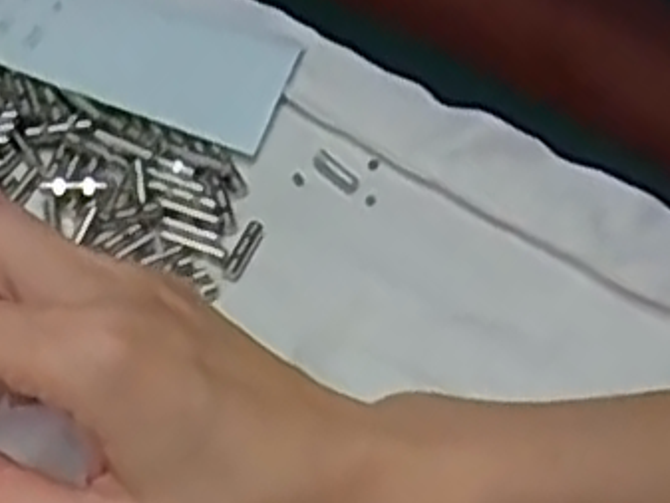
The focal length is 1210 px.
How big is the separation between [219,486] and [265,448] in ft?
0.041

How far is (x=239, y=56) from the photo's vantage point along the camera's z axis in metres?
0.396

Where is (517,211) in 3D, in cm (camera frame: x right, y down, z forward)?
(5.5, -1.2, 36.8)

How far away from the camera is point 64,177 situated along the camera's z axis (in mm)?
354

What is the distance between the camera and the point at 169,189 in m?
0.350

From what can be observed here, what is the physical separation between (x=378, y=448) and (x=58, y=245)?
8.3 cm

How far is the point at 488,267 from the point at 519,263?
1.0 centimetres

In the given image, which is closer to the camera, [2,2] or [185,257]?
[185,257]

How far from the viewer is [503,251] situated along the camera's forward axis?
0.358 m

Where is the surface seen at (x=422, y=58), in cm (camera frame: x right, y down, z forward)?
(2.9, -6.5, 41.5)

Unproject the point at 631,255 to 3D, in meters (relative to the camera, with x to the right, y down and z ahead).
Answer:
(0.087, 0.001, 0.362)

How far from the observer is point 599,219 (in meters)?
0.370

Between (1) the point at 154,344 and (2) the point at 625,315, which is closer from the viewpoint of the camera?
(1) the point at 154,344

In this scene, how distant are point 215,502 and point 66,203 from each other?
133mm

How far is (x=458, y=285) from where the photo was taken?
347mm

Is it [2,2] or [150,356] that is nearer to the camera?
[150,356]

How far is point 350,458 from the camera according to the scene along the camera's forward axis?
0.255m

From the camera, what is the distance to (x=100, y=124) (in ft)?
1.196

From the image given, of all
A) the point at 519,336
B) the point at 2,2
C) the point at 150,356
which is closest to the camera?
the point at 150,356

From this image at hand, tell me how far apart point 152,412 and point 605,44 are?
20.4 cm

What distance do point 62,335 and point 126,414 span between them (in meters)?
0.021

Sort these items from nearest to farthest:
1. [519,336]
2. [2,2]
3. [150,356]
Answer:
[150,356], [519,336], [2,2]

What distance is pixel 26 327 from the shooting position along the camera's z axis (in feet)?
0.799
